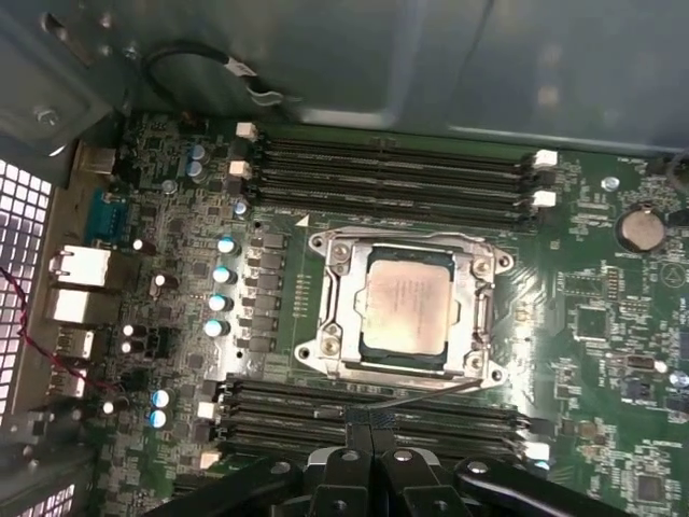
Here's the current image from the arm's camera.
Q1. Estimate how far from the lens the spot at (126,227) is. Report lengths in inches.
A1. Around 8.8 in.

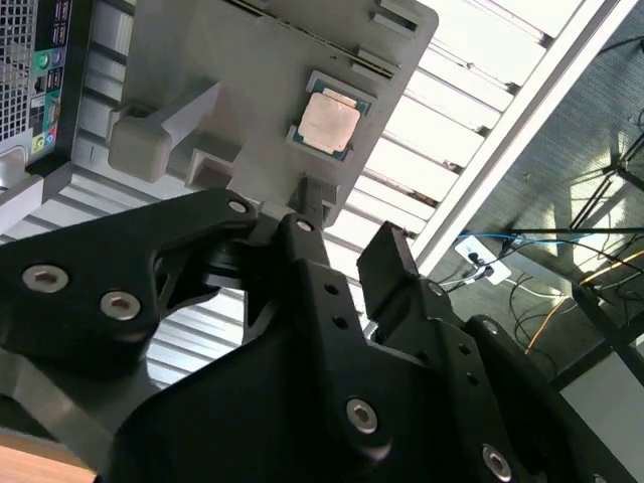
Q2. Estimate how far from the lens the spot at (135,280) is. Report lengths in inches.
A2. Around 2.9 in.

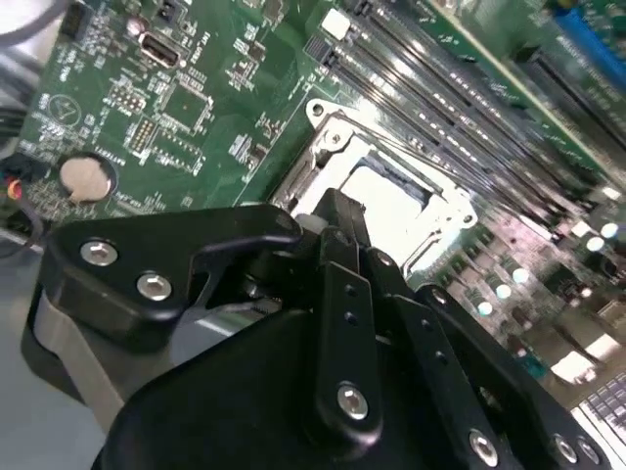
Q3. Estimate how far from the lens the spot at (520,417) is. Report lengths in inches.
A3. Around 3.4 in.

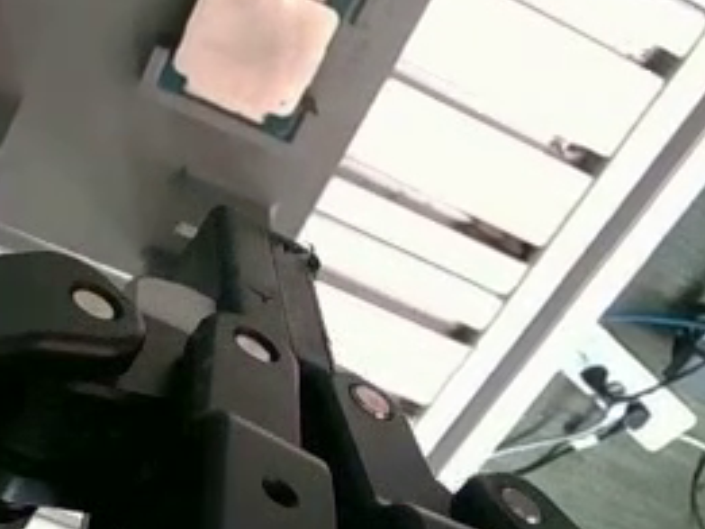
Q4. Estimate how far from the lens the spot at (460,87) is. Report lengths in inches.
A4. Around 14.8 in.

